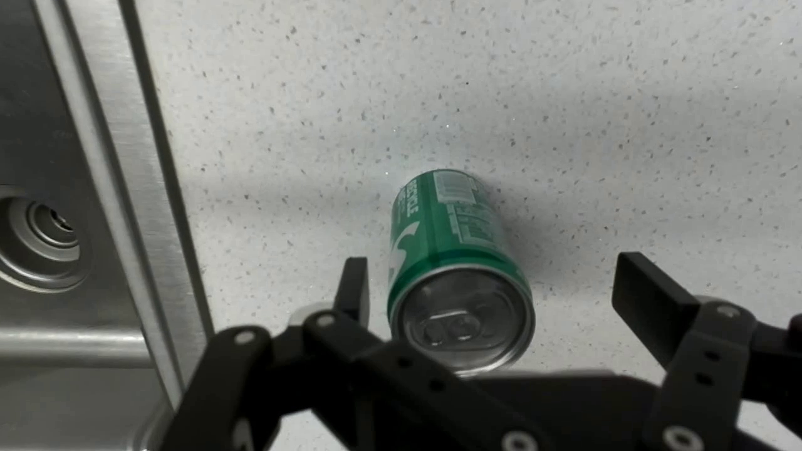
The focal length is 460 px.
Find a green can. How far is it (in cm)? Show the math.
Pixel: (454, 240)
Opposite edges: (388, 271), (522, 271)
Apparent size = 522 - 388 = 134 px
Real size: about 5.1 cm
Distance from the camera = focal length * real size / apparent size = 460 * 5.1 / 134 = 17.5 cm
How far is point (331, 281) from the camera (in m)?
0.289
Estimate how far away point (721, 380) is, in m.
0.082
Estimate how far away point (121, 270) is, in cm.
29.3
